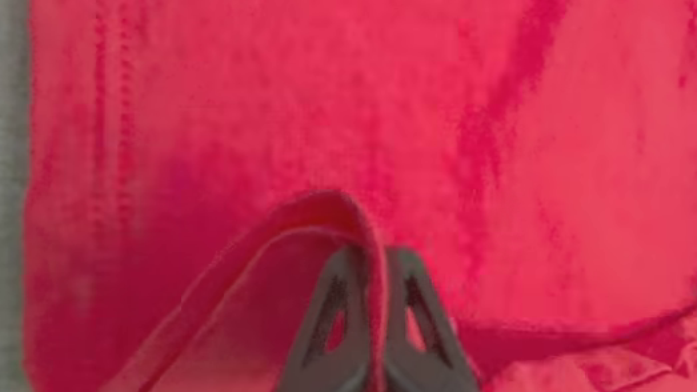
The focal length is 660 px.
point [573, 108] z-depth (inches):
8.0
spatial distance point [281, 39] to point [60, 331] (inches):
2.9
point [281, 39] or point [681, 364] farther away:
point [681, 364]
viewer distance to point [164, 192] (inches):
5.3
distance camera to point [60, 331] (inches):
4.9
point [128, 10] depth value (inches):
5.0
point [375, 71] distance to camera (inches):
6.2
